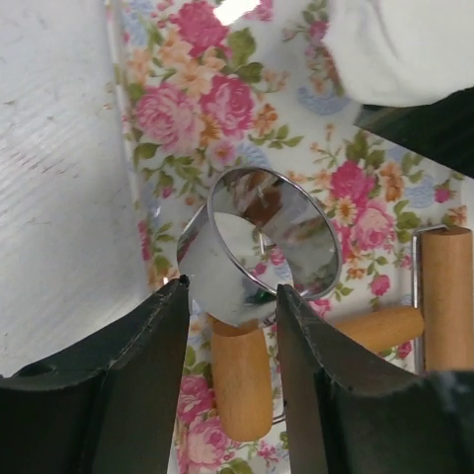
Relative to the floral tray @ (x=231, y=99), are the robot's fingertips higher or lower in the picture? lower
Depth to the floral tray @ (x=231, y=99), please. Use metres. 0.223 m
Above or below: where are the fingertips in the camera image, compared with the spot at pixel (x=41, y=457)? above
